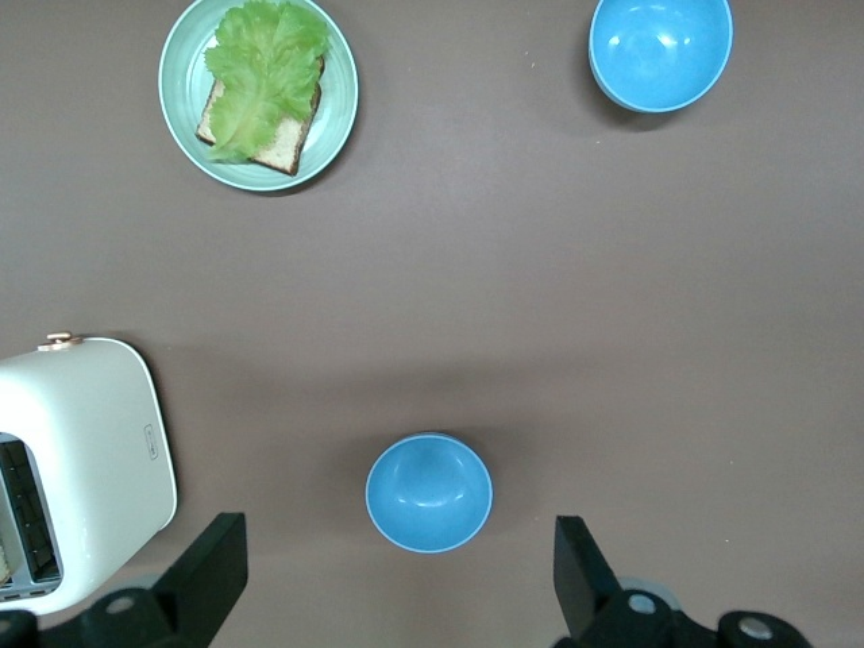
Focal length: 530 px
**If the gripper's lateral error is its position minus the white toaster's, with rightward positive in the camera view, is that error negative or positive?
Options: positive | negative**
positive

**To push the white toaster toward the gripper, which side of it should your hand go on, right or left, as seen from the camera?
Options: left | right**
left

